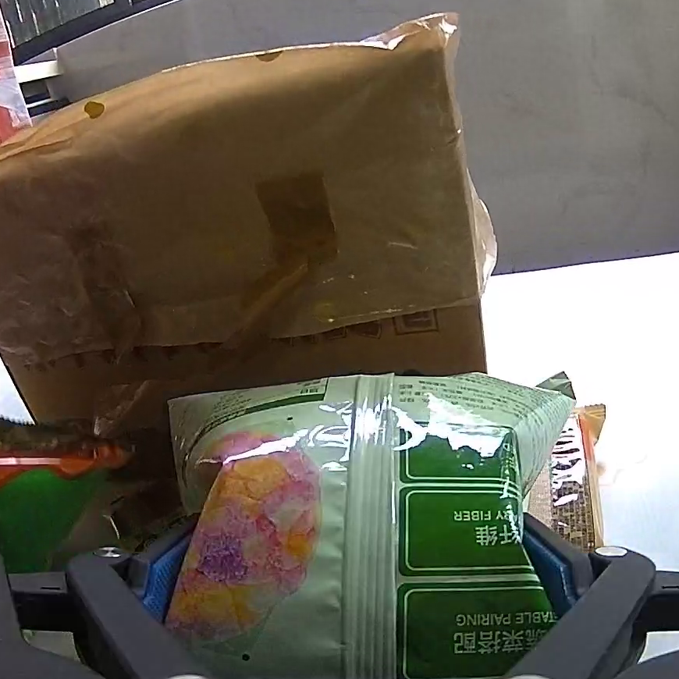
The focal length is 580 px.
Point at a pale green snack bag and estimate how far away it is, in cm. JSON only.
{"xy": [354, 546], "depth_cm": 10.0}
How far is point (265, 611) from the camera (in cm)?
9.6
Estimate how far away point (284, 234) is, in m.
0.246
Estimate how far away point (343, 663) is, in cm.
9.3
